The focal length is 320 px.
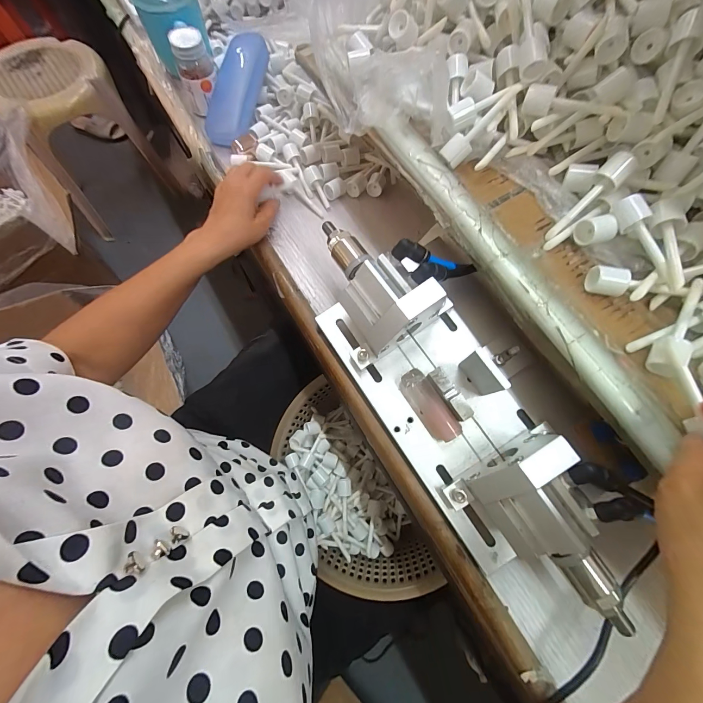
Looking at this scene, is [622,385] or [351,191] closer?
[622,385]

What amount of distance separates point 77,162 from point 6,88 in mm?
448

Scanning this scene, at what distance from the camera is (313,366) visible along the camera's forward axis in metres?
0.492

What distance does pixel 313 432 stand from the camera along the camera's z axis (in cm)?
50.8

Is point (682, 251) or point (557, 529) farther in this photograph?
point (682, 251)

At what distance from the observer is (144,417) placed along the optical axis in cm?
22.6

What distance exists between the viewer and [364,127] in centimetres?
31.6

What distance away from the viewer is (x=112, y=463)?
200 mm

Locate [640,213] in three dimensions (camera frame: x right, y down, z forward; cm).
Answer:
(21.2, -10.1, 23.8)

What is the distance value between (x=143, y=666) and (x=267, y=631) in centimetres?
7.3

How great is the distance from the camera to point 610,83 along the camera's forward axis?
9.99 inches

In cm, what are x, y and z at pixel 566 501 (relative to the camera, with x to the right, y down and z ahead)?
(15.2, 10.6, 23.0)

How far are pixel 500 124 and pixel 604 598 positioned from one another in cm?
38.3

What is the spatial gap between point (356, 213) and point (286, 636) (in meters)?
0.425

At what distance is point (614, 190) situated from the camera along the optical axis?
10.18 inches

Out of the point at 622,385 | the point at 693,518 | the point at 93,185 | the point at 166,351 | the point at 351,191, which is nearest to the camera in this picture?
the point at 693,518

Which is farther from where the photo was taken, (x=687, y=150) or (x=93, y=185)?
(x=93, y=185)

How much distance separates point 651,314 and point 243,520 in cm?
34.0

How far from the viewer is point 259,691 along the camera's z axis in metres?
0.164

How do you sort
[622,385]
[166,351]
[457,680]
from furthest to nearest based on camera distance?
[457,680] → [166,351] → [622,385]

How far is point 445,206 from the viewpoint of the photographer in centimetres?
27.8

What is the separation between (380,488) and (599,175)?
0.474 metres

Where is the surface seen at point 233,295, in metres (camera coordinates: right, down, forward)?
(-0.417, -0.198, 1.145)
